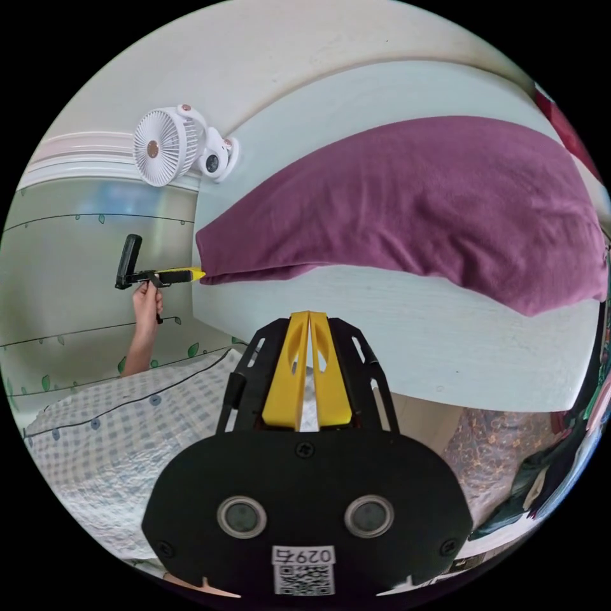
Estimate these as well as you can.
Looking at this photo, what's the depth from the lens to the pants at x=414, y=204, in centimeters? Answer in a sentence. The pants at x=414, y=204 sits 16.8 centimeters from the camera.
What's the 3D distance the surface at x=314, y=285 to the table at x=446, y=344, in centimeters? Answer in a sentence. In the real scene, the surface at x=314, y=285 and the table at x=446, y=344 are separated by 21.3 centimeters, point to point.
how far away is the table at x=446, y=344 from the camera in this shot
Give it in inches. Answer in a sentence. The table at x=446, y=344 lies at roughly 7.1 inches from the camera.
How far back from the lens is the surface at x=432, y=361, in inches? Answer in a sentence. In this image, the depth of the surface at x=432, y=361 is roughly 7.6 inches.
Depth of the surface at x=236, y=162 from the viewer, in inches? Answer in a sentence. The surface at x=236, y=162 lies at roughly 15.0 inches from the camera.
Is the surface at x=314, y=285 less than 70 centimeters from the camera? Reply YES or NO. YES.
